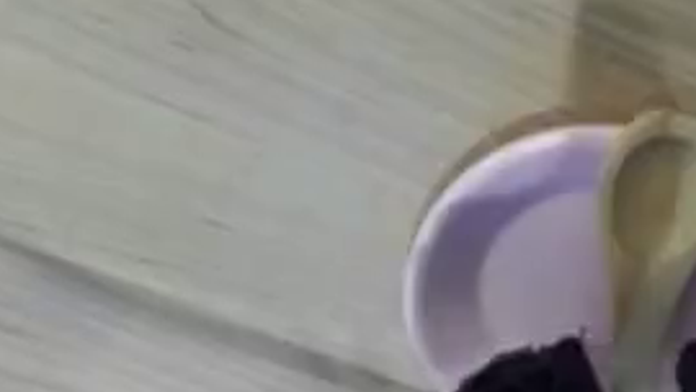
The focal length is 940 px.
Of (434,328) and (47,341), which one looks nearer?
(434,328)

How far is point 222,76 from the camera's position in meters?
0.205

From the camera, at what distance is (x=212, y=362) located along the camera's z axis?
0.232 meters

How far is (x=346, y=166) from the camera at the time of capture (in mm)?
208

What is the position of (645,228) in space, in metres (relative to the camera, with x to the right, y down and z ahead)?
(0.064, 0.007, 0.199)

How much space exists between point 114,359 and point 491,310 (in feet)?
0.312

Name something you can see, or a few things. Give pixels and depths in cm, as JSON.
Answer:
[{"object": "wooden spoon", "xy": [661, 210], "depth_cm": 19.9}, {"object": "pink plate", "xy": [511, 284], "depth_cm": 20.8}]

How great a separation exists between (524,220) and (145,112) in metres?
0.085

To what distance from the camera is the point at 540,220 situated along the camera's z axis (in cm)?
20.1

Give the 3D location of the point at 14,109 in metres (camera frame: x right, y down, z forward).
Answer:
(-0.073, -0.018, 0.215)

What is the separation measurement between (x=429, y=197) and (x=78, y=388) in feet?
0.342

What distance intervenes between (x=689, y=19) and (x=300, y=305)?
106 millimetres

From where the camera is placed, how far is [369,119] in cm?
20.4

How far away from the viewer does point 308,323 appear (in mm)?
224

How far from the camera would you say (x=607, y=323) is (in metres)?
0.210

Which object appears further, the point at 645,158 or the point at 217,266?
the point at 217,266

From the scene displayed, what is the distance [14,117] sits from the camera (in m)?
0.216
